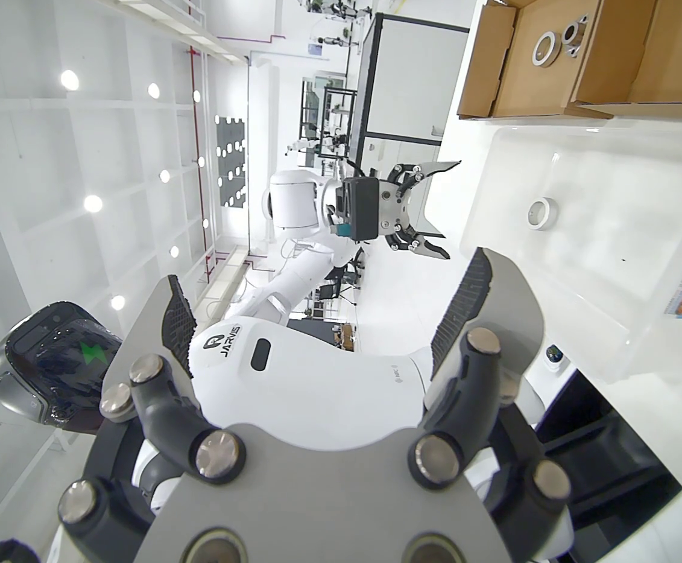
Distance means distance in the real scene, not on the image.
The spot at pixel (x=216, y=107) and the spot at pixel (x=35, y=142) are 3.7 meters apart.
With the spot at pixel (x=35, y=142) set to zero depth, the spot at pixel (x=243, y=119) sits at 3.0 meters.
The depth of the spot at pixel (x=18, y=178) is 2.7 meters.
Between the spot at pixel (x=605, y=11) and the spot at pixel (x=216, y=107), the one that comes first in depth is the spot at pixel (x=605, y=11).
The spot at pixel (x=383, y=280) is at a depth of 4.2 meters.
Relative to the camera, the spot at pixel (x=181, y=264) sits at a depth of 5.8 meters.
